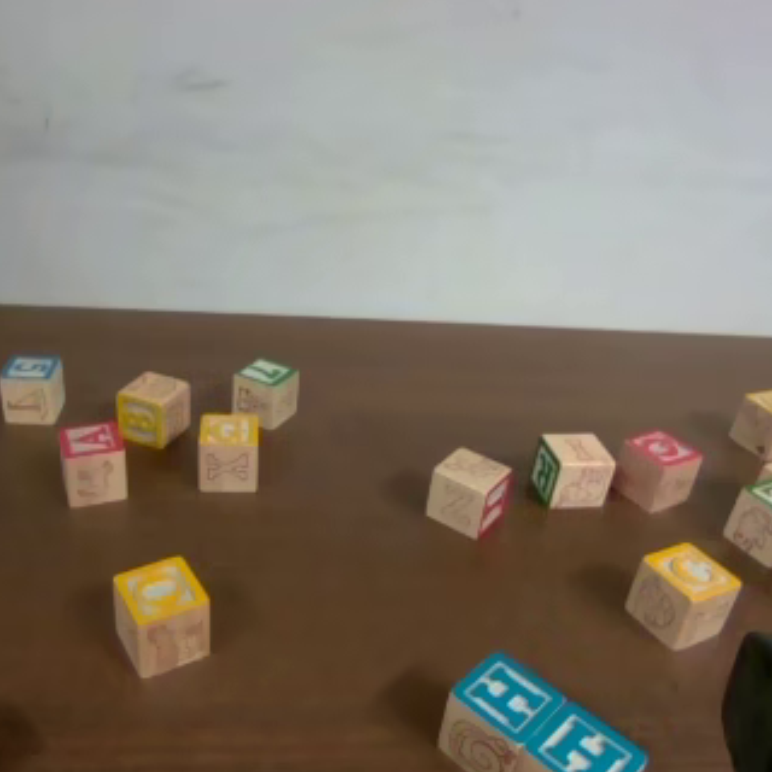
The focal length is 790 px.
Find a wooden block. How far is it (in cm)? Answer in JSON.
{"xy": [686, 589], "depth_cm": 33.1}
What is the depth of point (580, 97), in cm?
55.5
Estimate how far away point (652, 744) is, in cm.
29.9
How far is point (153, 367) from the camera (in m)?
0.546
